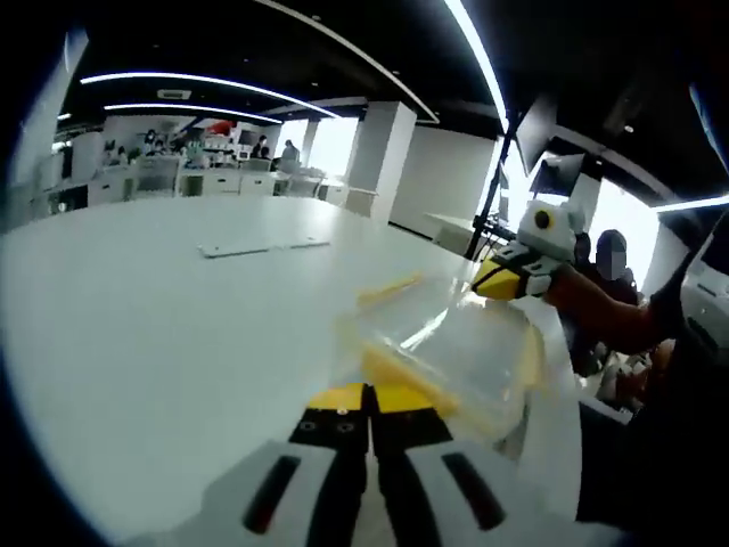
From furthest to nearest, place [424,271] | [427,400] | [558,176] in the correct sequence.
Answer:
[558,176] → [424,271] → [427,400]

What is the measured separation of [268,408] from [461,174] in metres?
5.170

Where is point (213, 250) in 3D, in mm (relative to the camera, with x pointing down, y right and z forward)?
(-41, -278, 363)

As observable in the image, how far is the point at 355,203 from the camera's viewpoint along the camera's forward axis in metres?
3.789

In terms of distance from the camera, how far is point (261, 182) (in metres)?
2.224

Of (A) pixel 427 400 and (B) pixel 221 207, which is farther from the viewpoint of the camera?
(B) pixel 221 207

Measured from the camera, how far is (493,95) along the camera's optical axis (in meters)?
2.205

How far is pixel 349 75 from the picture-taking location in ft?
10.574

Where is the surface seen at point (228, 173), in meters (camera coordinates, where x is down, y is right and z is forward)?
(-0.988, -1.404, 1.944)

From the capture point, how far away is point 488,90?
101.49 inches

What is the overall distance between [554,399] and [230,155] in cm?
639.7

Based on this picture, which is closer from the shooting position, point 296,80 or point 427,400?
point 427,400

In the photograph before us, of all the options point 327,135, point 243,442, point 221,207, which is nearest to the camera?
point 243,442

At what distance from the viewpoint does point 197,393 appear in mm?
133

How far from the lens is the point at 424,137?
15.426 feet

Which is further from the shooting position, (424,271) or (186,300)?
(424,271)

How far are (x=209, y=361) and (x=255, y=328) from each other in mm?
69

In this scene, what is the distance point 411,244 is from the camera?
2.593 feet

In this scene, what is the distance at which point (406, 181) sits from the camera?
5.090 metres

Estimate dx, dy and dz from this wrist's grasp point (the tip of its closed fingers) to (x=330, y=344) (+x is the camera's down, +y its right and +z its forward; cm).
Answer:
(2.5, -3.8, 11.8)

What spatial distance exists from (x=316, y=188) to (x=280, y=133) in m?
5.115

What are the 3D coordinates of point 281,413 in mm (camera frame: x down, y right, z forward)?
(106, -66, 150)

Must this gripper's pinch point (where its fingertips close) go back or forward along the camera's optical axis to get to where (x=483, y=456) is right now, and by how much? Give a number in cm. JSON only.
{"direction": "back", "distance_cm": 7.7}

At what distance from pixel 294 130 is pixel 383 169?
3714 millimetres

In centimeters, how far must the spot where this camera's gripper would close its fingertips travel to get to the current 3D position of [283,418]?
8.7

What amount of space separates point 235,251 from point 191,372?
0.278 metres

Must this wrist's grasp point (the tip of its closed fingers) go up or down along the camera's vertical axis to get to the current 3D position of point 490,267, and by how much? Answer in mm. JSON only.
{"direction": "up", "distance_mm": 56}
